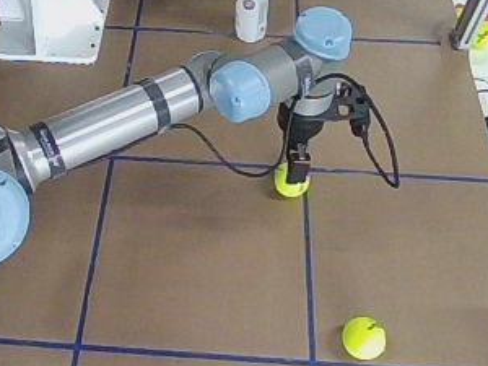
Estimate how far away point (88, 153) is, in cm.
82.5
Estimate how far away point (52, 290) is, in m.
1.082
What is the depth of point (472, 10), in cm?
135.5
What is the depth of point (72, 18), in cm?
142.6
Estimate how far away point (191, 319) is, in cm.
105.0
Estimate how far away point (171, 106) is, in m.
0.854
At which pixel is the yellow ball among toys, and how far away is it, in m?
(485, 36), 1.546 m
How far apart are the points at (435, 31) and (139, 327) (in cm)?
102.1
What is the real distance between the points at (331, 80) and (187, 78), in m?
0.201
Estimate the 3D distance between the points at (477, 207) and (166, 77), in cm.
70.6
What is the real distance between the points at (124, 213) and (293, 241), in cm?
33.0
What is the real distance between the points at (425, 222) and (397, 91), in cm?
34.5
